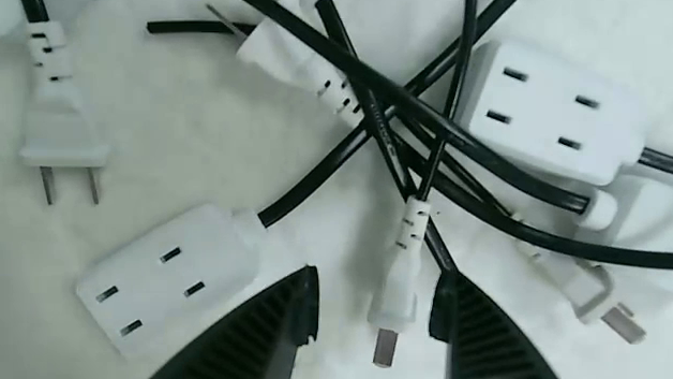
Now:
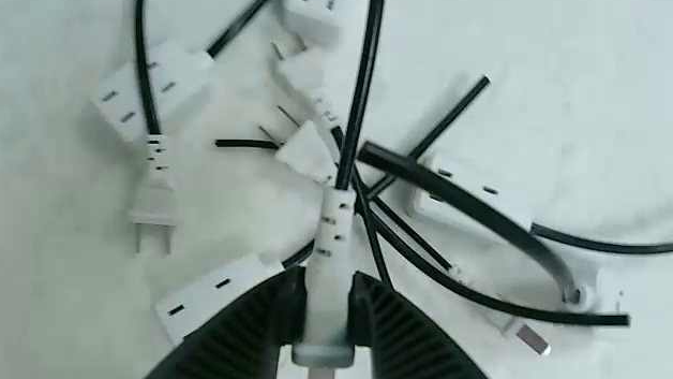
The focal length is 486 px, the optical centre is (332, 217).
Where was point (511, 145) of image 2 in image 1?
[622, 17]
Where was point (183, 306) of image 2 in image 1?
[117, 288]
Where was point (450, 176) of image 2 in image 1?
[524, 80]
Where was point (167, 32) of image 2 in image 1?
out of view
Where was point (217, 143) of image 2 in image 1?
[148, 27]
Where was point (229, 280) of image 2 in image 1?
[180, 250]
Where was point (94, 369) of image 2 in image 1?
[23, 354]
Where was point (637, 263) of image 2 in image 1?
out of view
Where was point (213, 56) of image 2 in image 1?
out of view
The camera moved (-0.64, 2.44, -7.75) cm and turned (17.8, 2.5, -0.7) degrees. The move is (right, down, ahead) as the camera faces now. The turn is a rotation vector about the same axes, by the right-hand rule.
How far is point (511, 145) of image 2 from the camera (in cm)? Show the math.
In image 1: (622, 17)
Lens distortion: small
Without the rotation = (622, 17) rotated by (-17.8, -2.5, 0.7) degrees = (576, 184)
Parallax in x = 576 − 511 = 65 px
Pixels from centre = 576 − 332 = 244 px
Depth = (focal length × move right − pixels from centre × move ahead) / parallax = (486 × (-0.64) − 244 × (-7.75)) / 65 = (-311.04 − (-1891)) / 65 = 1579.96 / 65 = 24.3 cm
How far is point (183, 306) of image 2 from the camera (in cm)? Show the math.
In image 1: (117, 288)
Lens distortion: small
Without the rotation = (117, 288) rotated by (-17.8, -2.5, 0.7) degrees = (65, 456)
Parallax in y = 456 − 306 = 150 px
Pixels from centre = 456 − 217 = 239 px
Depth = (focal length × move down − pixels from centre × move ahead) / parallax = (486 × 2.44 − 239 × (-7.75)) / 150 = (1185.84 − (-1852.25)) / 150 = 3038.09 / 150 = 20.3 cm
